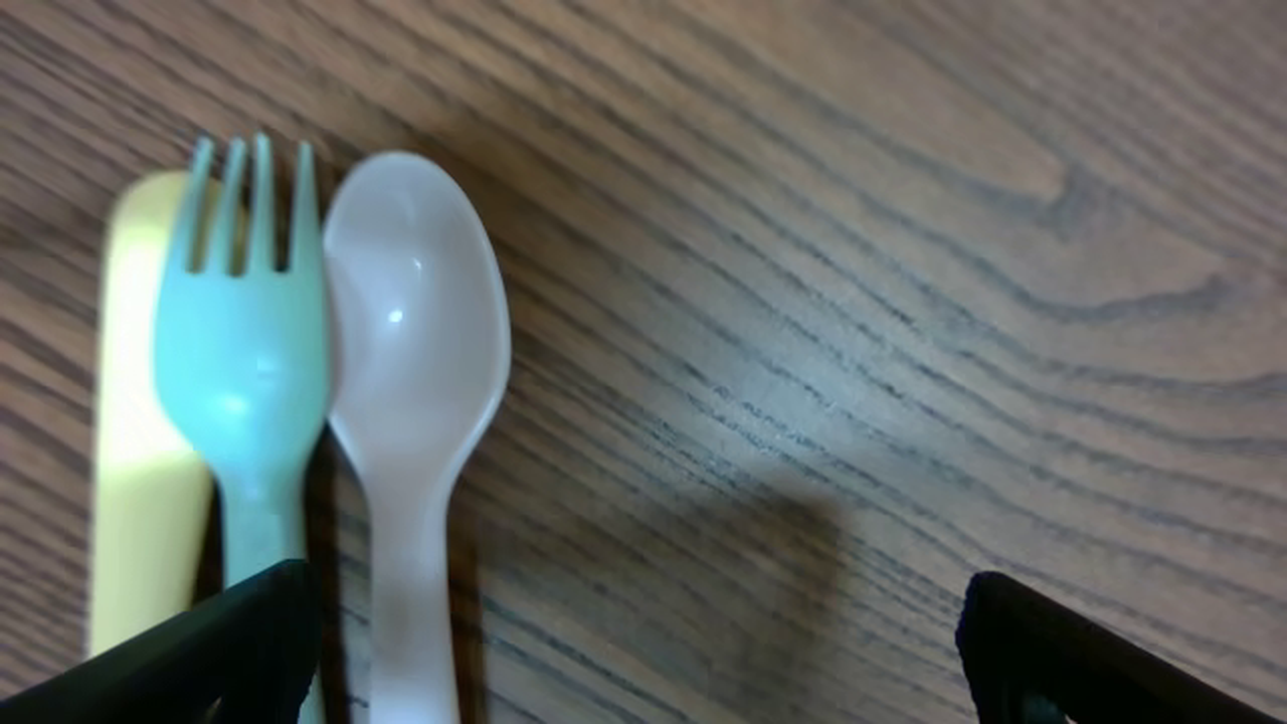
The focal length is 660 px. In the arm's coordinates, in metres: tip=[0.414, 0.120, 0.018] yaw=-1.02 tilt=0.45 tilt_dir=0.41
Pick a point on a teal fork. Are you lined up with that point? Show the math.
Teal fork: pixel (244, 312)
Where the gripper would land: (630, 545)
Offset right in the image ≈ -0.061 m
Offset up in the image ≈ 0.041 m
Image right, in the arm's axes = (cos(yaw), sin(yaw)) = (cos(-1.02), sin(-1.02)) = (0.523, -0.852)
Image up, in the arm's axes = (-sin(yaw), cos(yaw)) = (0.852, 0.523)
Move = offset right × image right + offset up × image up = -0.061 × (0.523, -0.852) + 0.041 × (0.852, 0.523) = (0.003, 0.073) m
New position = tip + move = (0.414, 0.120) + (0.003, 0.073) = (0.417, 0.193) m
Distance to move = √(0.003² + 0.073²) = 0.073 m
Lined up (within 0.02 m)? 0.073 ≥ 0.02, so no
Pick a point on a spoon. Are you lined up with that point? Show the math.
Spoon: pixel (417, 292)
Where the gripper would land: (630, 545)
Offset right in the image ≈ -0.036 m
Offset up in the image ≈ 0.044 m
Image right, in the arm's axes = (cos(yaw), sin(yaw)) = (cos(-1.02), sin(-1.02)) = (0.523, -0.852)
Image up, in the arm's axes = (-sin(yaw), cos(yaw)) = (0.852, 0.523)
Move = offset right × image right + offset up × image up = -0.036 × (0.523, -0.852) + 0.044 × (0.852, 0.523) = (0.019, 0.054) m
New position = tip + move = (0.414, 0.120) + (0.019, 0.054) = (0.433, 0.174) m
Distance to move = √(0.019² + 0.054²) = 0.057 m
Lined up (within 0.02 m)? 0.057 ≥ 0.02, so no
